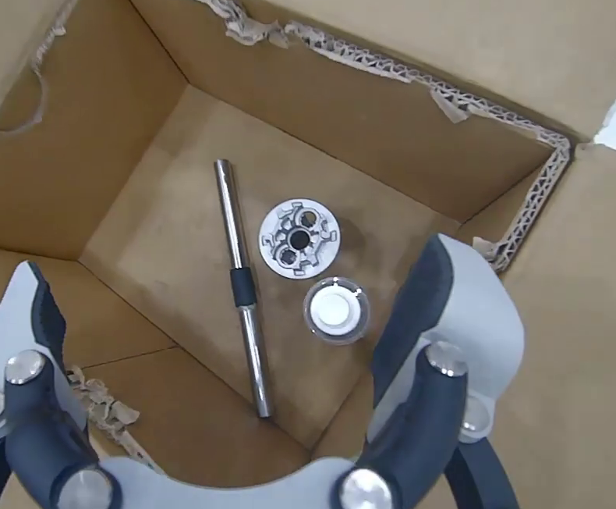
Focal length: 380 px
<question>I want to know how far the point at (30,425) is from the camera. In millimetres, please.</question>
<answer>About 64 millimetres from the camera.</answer>
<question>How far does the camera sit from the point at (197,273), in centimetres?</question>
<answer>Close to 33.7 centimetres.</answer>
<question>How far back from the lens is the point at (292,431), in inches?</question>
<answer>Its depth is about 12.5 inches.</answer>
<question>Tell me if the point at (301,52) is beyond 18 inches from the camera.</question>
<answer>No.</answer>
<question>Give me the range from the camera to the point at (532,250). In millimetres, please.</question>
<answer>Approximately 168 millimetres.</answer>
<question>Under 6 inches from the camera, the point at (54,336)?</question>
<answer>Yes.</answer>
